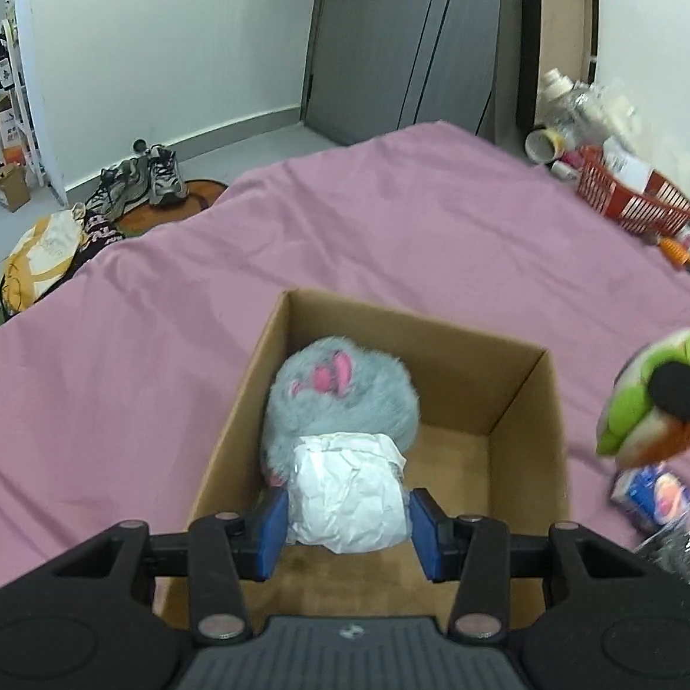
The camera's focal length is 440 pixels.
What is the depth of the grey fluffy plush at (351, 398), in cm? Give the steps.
True size: about 8.1 cm
Edges: (264, 421), (410, 383)
Size in the image = sqrt((410 - 264)^2 + (421 - 383)^2) = 151 px
Distance = focal length * true size / size in the image = 440 * 8.1 / 151 = 23.6 cm
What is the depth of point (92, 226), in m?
0.816
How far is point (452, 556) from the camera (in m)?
0.096
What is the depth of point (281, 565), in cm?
23.5
